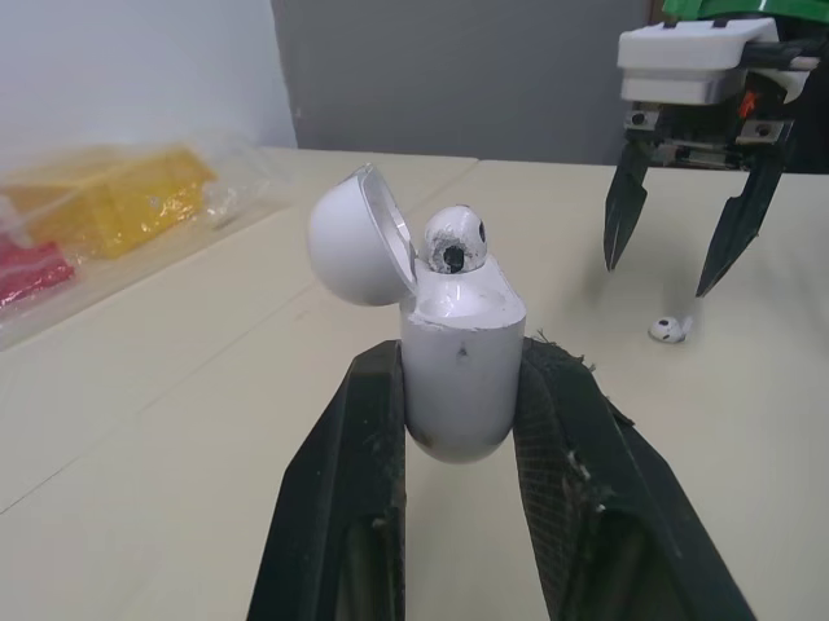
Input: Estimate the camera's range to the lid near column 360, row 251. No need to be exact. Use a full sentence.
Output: The camera sees the lid near column 360, row 251 at a depth of 8 cm.
